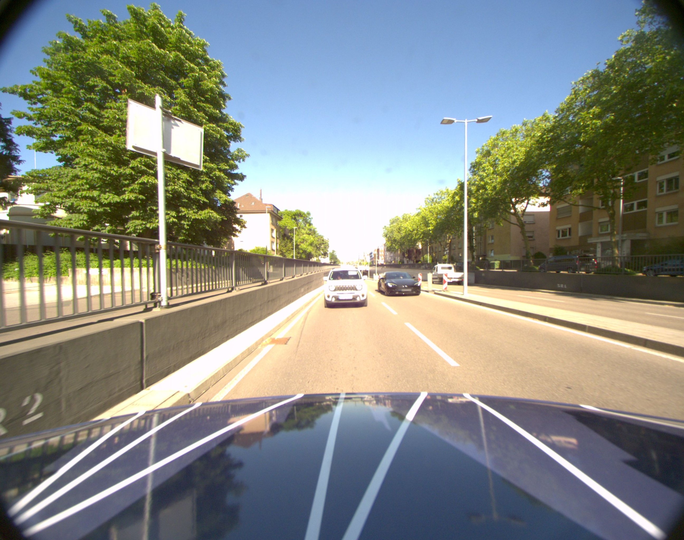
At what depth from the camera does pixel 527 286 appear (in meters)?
18.9

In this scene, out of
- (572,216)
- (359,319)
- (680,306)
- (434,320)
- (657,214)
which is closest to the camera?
(434,320)

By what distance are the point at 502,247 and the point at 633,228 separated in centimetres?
1966

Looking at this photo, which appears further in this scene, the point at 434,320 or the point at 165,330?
the point at 434,320

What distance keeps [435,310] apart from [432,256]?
7091 cm

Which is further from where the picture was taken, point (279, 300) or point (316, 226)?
point (316, 226)

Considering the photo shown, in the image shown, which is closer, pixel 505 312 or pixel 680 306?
pixel 505 312

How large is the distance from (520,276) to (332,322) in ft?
62.3

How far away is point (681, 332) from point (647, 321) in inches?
61.0

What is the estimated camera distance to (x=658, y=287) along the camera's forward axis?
10906 mm

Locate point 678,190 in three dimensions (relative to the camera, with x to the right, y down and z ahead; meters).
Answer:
(27.95, -6.83, 20.03)

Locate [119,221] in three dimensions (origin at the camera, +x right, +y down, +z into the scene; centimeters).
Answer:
(-1313, -298, 1410)

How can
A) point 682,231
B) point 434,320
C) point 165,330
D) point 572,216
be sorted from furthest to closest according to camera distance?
point 572,216, point 682,231, point 434,320, point 165,330

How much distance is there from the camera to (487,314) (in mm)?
8158

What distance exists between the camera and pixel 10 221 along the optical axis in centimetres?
2443

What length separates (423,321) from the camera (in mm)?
7594

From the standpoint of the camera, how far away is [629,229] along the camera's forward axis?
2363 centimetres

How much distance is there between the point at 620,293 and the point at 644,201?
21628mm

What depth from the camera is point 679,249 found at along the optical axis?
1888cm

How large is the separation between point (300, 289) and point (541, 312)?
33.1 feet

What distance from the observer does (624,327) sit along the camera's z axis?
6.42 m

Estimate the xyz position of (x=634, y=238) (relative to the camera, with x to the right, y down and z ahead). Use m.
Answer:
(26.77, -3.17, 22.11)

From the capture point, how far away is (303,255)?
220ft
